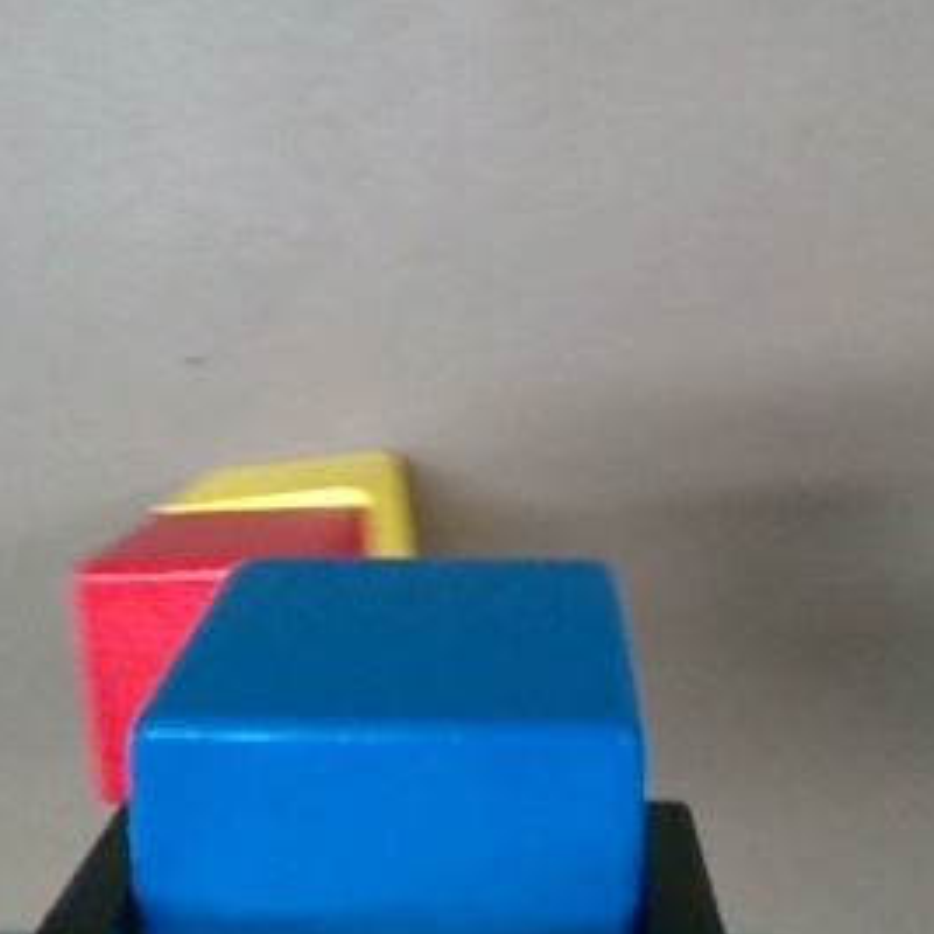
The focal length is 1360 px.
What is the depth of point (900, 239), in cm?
33.2
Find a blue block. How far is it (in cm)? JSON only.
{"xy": [390, 750], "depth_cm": 12.7}
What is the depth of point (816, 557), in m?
0.344
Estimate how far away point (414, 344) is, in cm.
34.3
